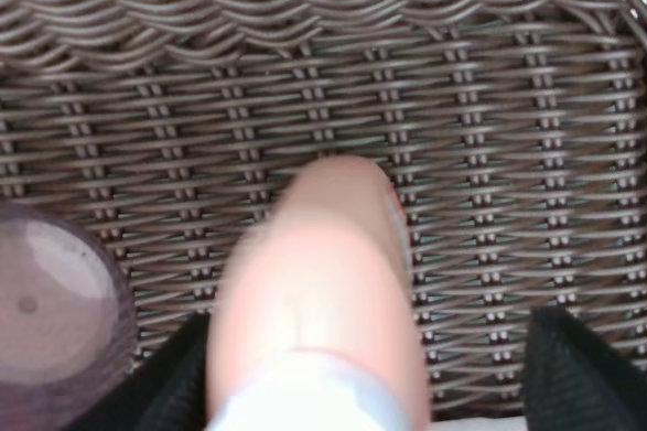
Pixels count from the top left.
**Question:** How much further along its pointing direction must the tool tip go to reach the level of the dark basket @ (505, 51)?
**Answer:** 8.0 cm

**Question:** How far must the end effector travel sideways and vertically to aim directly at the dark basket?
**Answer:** 3.7 cm right; 3.4 cm up

